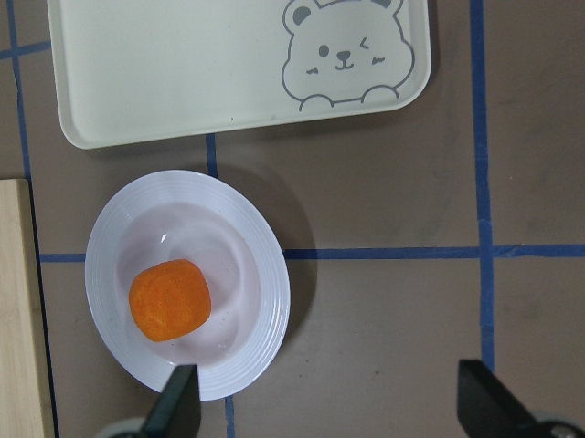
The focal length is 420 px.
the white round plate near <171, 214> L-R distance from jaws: left by 13.4 cm
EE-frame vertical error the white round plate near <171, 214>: up by 3.9 cm
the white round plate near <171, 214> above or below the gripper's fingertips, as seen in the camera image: above
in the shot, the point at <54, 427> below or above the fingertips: below
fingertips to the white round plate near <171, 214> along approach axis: 26.0 cm
